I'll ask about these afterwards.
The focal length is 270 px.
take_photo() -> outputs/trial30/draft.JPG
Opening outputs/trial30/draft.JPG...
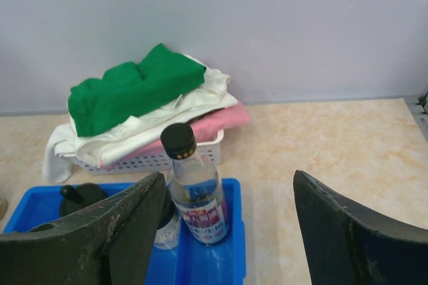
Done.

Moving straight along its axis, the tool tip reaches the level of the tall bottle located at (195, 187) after 6.9 cm.
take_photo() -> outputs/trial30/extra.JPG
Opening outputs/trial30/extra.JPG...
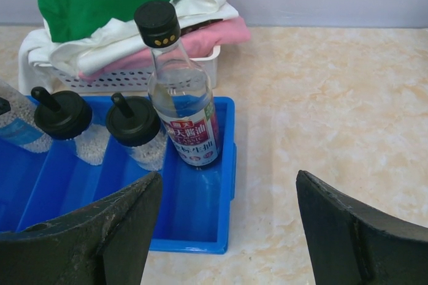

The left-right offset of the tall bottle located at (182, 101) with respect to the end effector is 4.8 cm to the left.
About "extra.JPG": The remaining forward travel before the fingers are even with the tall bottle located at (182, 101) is 11.3 cm.
